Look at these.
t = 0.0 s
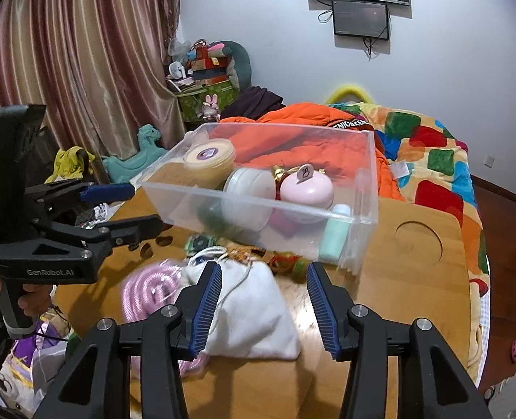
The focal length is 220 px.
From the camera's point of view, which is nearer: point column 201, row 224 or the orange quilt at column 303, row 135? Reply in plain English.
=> The nearer one is point column 201, row 224.
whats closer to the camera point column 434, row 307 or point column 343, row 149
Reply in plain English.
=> Point column 434, row 307 is closest.
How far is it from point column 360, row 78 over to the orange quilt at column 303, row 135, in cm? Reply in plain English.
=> My estimate is 154.8 cm.
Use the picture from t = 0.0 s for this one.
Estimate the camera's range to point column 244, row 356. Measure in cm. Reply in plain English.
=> Approximately 14.6 cm.
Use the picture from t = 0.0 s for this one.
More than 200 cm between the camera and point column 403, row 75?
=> No
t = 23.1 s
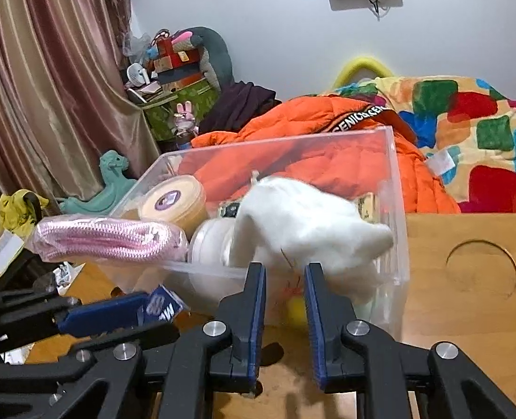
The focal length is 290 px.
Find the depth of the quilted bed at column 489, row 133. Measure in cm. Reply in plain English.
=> 49.5 cm or so.
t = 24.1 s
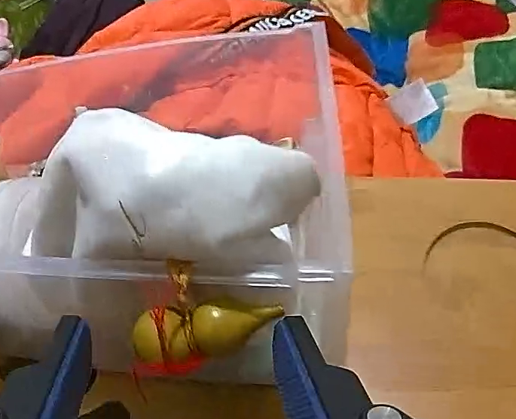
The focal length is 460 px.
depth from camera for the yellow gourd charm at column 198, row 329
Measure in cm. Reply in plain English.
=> The yellow gourd charm at column 198, row 329 sits about 11.9 cm away.
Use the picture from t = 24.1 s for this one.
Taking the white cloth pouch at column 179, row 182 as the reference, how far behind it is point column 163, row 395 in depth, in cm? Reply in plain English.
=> Estimated 6.5 cm.
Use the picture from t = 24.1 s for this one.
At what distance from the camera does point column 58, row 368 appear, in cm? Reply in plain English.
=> I'd say 8.9 cm.
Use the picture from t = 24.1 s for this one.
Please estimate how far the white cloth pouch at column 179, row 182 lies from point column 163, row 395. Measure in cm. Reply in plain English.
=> Roughly 10.5 cm.
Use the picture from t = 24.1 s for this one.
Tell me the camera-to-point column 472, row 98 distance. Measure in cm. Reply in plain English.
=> Roughly 58.4 cm.
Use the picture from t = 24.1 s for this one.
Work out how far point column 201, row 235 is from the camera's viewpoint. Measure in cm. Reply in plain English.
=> Point column 201, row 235 sits about 10.9 cm away.
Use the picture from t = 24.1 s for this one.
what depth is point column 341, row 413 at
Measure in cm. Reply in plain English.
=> Its depth is about 7.9 cm.
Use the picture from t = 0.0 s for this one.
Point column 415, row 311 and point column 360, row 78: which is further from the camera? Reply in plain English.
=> Probably point column 360, row 78.
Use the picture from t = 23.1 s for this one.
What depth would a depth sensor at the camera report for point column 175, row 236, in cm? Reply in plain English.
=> Somewhere near 19.0 cm.
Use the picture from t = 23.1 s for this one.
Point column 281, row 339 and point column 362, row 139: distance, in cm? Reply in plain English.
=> It's about 18.2 cm.
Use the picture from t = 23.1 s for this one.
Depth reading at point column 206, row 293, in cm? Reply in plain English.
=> Roughly 19.3 cm.
